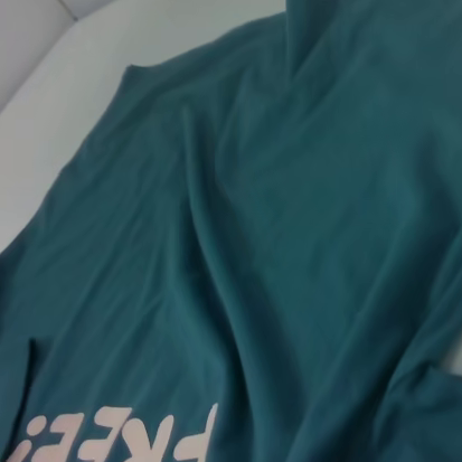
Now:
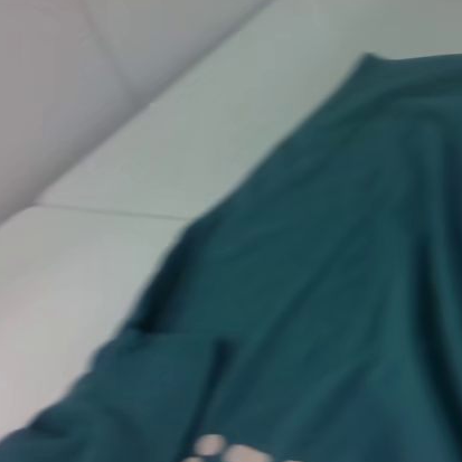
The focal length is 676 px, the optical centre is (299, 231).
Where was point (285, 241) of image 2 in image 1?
[81, 243]
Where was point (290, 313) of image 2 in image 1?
[90, 298]
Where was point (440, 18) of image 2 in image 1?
[188, 19]
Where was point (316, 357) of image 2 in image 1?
[114, 323]
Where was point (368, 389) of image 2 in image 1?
[155, 329]
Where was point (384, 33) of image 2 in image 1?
[145, 45]
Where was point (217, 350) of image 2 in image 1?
[31, 351]
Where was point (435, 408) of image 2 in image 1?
[201, 319]
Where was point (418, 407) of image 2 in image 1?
[190, 323]
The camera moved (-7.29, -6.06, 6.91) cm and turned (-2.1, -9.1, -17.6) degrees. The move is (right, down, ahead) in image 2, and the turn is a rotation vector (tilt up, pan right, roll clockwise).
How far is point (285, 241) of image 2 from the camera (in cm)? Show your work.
Match in image 1: (81, 243)
Lens distortion: small
Corrected for the turn = (81, 243) rotated by (2.1, 9.1, 17.6) degrees = (203, 170)
Shift in x = 203 − 285 = -82 px
Pixels from centre = 203 − 299 = -96 px
Depth = (focal length × move right − pixels from centre × move ahead) ÷ shift = (676 × (-7.29) − (-96) × 6.91) ÷ (-82) = (-4928.04 − (-663.36)) ÷ (-82) = -4264.68 ÷ (-82) = 52.0 cm
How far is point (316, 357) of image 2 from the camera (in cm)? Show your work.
Match in image 1: (114, 323)
Lens distortion: small
Corrected for the turn = (114, 323) rotated by (2.1, 9.1, 17.6) degrees = (210, 254)
Shift in x = 210 − 316 = -106 px
Pixels from centre = 210 − 299 = -89 px
Depth = (focal length × move right − pixels from centre × move ahead) ÷ shift = (676 × (-7.29) − (-89) × 6.91) ÷ (-106) = (-4928.04 − (-614.99)) ÷ (-106) = -4313.05 ÷ (-106) = 40.7 cm
